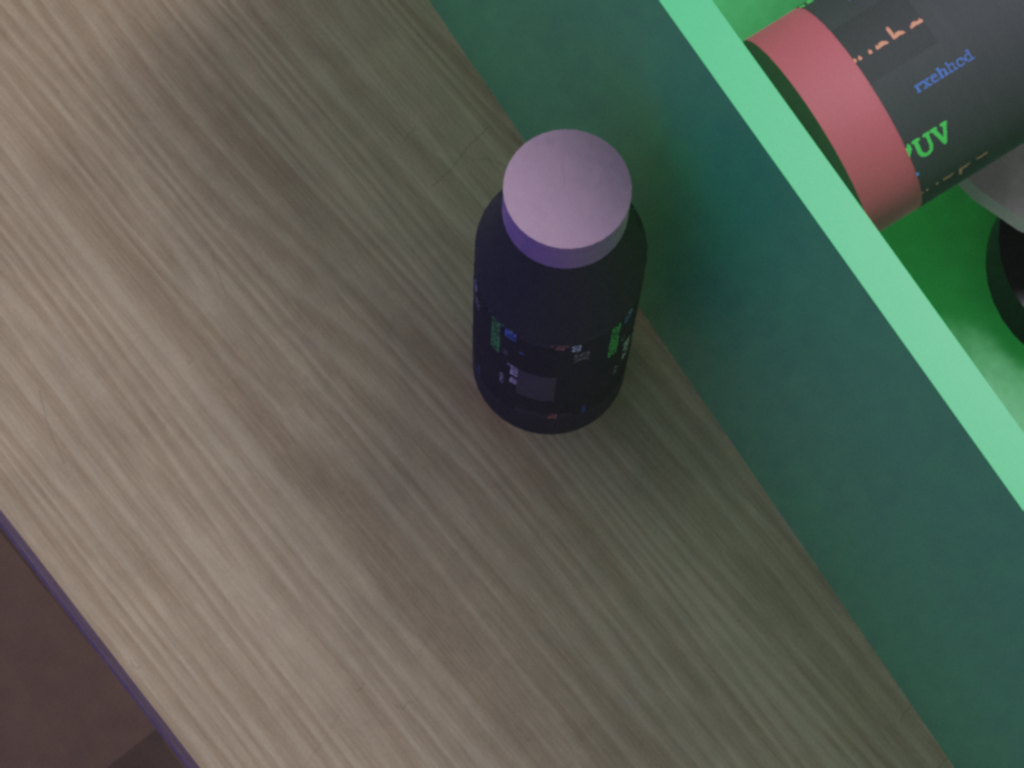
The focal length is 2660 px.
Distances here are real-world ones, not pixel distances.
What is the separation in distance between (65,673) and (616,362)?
0.928 meters

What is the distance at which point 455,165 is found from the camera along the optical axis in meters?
0.755

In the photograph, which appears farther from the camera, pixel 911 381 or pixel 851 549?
pixel 851 549

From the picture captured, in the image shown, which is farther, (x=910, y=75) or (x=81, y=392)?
(x=81, y=392)

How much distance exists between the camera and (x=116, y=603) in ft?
2.340

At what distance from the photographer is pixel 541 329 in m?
0.649

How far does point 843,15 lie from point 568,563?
175 mm

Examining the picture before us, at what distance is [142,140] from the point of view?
0.755 meters

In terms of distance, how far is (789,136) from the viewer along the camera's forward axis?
0.575m

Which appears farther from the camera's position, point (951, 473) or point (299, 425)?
point (299, 425)

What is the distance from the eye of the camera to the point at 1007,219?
0.696 metres

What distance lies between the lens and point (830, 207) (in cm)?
57.0

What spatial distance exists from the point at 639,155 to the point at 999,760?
0.176 meters

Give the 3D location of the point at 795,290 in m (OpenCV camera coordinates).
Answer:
(0.065, -0.021, 0.608)

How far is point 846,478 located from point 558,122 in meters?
0.133

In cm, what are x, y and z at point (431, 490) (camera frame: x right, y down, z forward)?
(-2.2, 2.9, 72.5)

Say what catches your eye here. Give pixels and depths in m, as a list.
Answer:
- bottle [557, 284]: 0.634 m

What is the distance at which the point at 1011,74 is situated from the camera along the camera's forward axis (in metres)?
0.625
